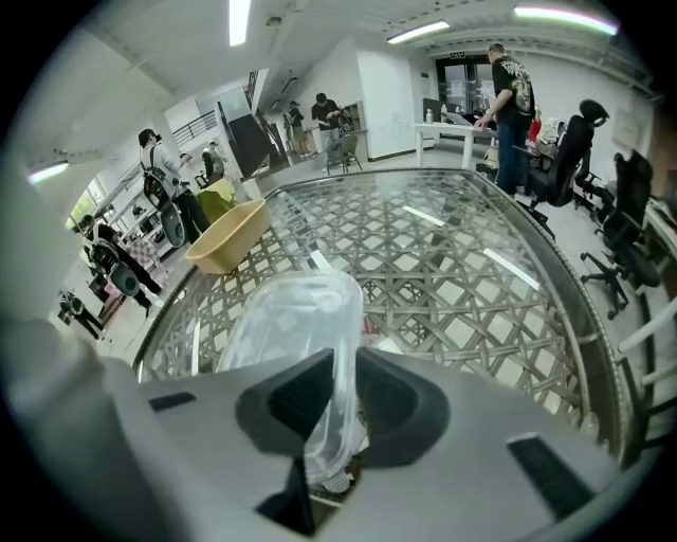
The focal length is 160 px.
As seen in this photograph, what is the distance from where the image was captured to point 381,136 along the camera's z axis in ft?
9.013

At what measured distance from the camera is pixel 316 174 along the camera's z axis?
318.1 centimetres

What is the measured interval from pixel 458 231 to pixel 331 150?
2852 mm

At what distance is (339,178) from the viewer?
0.414 meters

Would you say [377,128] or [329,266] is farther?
[377,128]

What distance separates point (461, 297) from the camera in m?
0.127

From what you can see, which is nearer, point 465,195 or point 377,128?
point 465,195

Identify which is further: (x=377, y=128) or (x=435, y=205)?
(x=377, y=128)

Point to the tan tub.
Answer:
(227,236)

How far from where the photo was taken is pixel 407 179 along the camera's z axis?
0.335 m

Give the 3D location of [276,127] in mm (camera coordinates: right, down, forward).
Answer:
(-2061, -4301, 3643)

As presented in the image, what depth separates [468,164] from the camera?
3.048 feet

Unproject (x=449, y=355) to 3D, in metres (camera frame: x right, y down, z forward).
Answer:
(0.080, 0.065, 0.101)

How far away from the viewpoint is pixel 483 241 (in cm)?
16.5

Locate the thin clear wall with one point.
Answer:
[297, 329]

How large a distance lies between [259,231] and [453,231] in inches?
12.02

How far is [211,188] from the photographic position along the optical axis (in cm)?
143.1

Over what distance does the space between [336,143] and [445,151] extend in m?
2.765

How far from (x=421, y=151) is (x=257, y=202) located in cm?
164.3
